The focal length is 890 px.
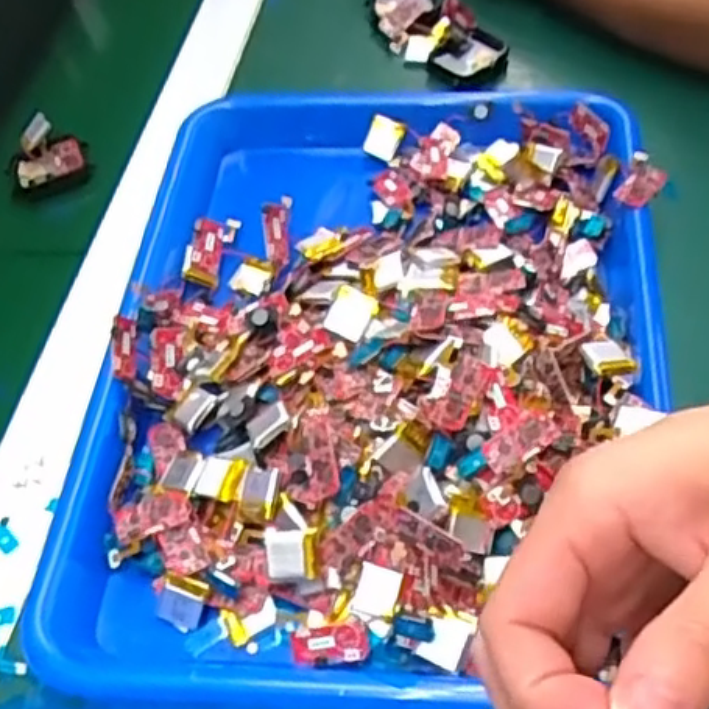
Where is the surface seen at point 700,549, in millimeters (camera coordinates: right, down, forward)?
(85, 48, 212)

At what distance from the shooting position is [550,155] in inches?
18.09

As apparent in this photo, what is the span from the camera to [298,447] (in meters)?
0.357

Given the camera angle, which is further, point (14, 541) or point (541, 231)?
point (541, 231)

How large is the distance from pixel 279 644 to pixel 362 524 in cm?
6.0

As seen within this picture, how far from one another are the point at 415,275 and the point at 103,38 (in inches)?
40.49

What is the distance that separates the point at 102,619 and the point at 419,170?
0.274 meters

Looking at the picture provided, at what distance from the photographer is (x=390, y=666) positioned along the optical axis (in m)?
0.325

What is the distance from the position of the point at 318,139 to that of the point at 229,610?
273mm

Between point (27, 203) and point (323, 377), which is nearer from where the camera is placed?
point (323, 377)

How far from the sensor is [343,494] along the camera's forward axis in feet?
1.144

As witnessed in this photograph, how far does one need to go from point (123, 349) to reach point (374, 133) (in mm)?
190

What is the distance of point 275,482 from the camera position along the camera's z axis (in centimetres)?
35.1

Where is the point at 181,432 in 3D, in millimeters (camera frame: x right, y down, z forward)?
(-77, 35, 403)

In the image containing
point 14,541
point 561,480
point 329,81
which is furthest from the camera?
point 329,81

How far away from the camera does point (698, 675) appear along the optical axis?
194 millimetres

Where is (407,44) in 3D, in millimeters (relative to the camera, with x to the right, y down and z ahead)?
(33, -192, 558)

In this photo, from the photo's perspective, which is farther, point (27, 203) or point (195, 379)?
point (27, 203)

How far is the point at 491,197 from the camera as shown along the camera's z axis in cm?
46.3

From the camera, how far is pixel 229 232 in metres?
0.469

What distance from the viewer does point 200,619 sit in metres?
0.352

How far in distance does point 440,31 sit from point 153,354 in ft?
0.932

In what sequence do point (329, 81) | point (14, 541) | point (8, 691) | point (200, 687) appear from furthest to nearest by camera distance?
point (329, 81), point (14, 541), point (8, 691), point (200, 687)
